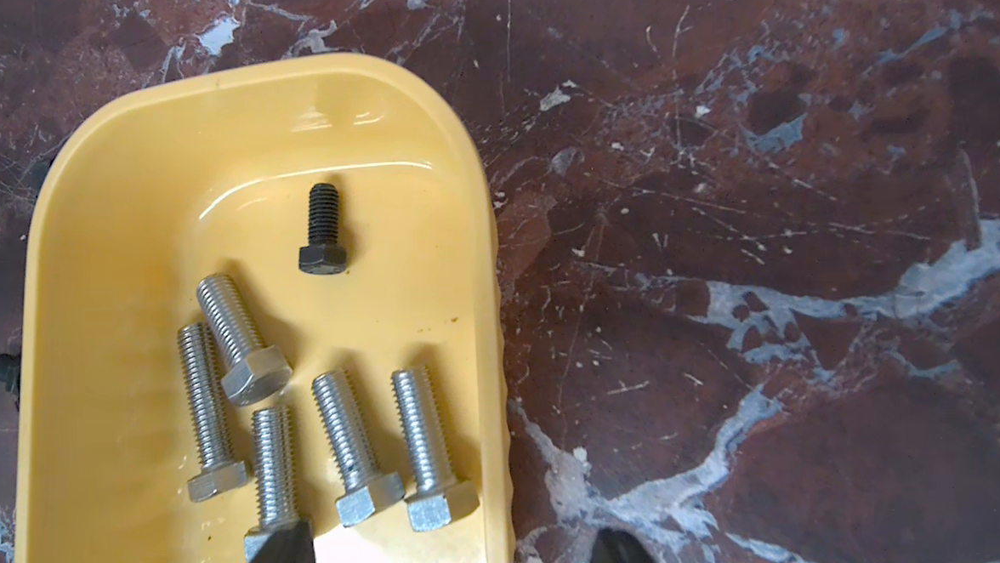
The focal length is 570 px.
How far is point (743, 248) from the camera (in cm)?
19.2
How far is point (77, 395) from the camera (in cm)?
20.7
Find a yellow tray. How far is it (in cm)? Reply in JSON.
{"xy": [173, 196], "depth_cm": 23.9}
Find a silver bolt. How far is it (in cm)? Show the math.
Location: (258, 369)
Opposite edges: (198, 286), (268, 397)
Size in pixels = √((268 - 198)² + (397 - 286)²) = 131 px
True size ≈ 5.2 cm
Distance from the camera = focal length · true size / size in pixels = 570 · 5.2 / 131 = 22.6 cm
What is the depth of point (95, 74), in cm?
28.6
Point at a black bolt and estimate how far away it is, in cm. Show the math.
Location: (321, 259)
Opposite edges: (323, 183), (323, 274)
Size in pixels = 274 - 183 = 91 px
True size ≈ 3.4 cm
Distance from the camera = focal length · true size / size in pixels = 570 · 3.4 / 91 = 21.3 cm
